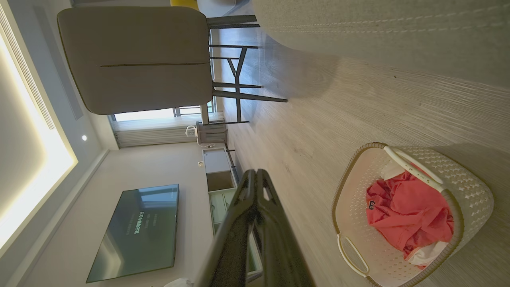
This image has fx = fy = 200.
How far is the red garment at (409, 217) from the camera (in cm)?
39.5
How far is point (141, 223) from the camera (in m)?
2.112
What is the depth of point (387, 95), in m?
0.523
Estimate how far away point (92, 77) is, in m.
0.747
